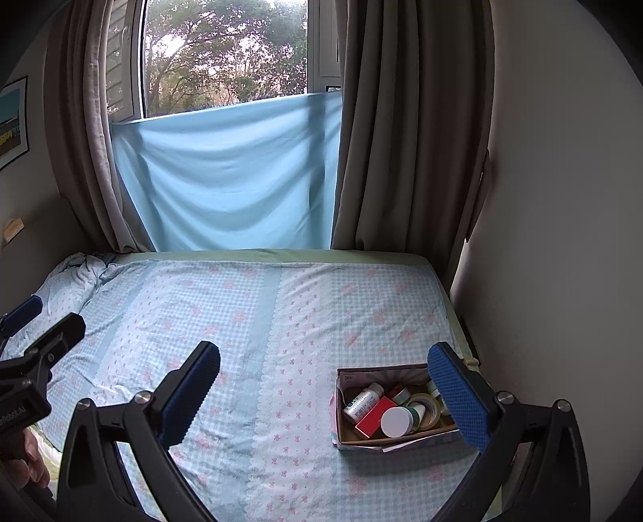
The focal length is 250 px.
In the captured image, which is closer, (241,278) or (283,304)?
(283,304)

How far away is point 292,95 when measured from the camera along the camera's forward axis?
0.831m

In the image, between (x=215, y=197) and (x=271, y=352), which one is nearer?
(x=271, y=352)

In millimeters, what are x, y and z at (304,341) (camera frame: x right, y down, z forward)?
(-49, 189, 684)

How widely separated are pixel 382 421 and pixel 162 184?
1.373m

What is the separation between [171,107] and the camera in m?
0.814

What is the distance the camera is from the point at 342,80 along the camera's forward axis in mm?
654

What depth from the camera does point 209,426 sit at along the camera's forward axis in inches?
18.75

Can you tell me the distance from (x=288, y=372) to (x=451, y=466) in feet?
1.588

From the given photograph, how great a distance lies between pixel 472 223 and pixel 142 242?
1.668 meters

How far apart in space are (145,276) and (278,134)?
84.9 centimetres

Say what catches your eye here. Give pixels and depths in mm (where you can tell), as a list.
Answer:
- rumpled quilt (76,273)
- white bottle (362,402): 494 mm
- red box (374,418): 467 mm
- blue cloth (229,181): 1050 mm
- small cardboard box (342,406): 487 mm
- white-lidded jar (396,422): 424 mm

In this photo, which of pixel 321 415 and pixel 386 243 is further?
pixel 386 243

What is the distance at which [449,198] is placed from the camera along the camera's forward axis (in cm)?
82.8

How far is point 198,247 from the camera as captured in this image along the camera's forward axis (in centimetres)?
127.7

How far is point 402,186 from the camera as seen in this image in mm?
855

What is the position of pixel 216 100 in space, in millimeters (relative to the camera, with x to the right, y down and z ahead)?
(-474, -784, 825)

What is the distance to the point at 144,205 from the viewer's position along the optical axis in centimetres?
109.4
